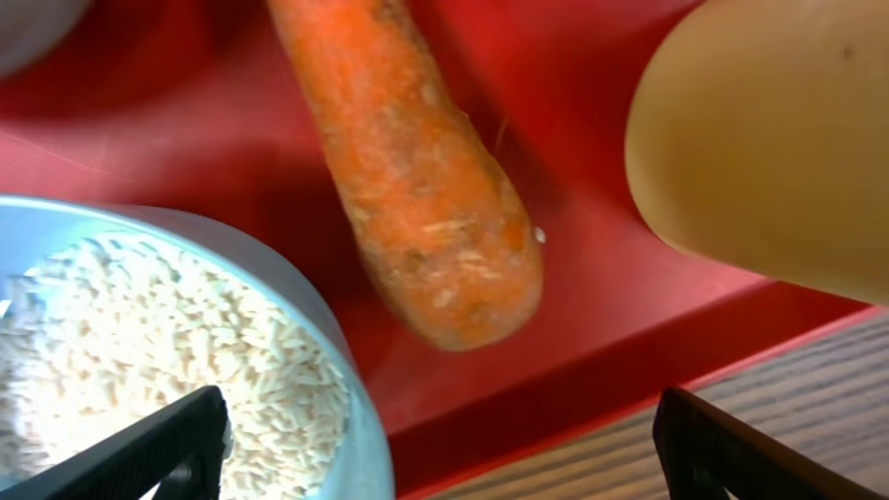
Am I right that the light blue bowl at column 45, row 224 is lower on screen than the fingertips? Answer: No.
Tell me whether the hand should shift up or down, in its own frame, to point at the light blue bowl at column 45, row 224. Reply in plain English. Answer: To aim directly at the light blue bowl at column 45, row 224, the end effector must shift, in its own frame, up.
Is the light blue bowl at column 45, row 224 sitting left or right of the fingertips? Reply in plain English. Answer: To reach the light blue bowl at column 45, row 224, the hand has to go left.
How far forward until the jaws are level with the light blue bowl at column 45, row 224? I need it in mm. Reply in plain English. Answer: Measured along the approach axis, the fingertips are short of the light blue bowl at column 45, row 224 by 25 millimetres.
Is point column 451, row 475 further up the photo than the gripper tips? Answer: No.
